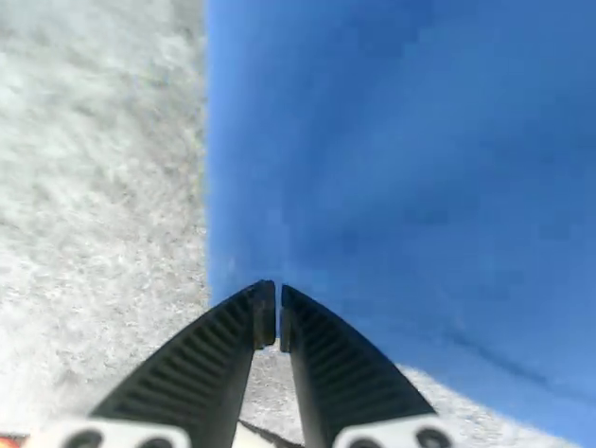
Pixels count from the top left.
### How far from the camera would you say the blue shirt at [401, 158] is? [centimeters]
12.7 centimeters

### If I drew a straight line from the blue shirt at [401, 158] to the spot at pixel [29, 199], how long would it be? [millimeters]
143 millimeters

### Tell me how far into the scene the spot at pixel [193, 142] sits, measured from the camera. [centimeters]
14.1 centimeters

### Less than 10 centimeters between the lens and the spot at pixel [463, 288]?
no

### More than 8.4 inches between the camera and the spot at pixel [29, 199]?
no

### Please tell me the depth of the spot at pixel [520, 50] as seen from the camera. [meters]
0.107 meters

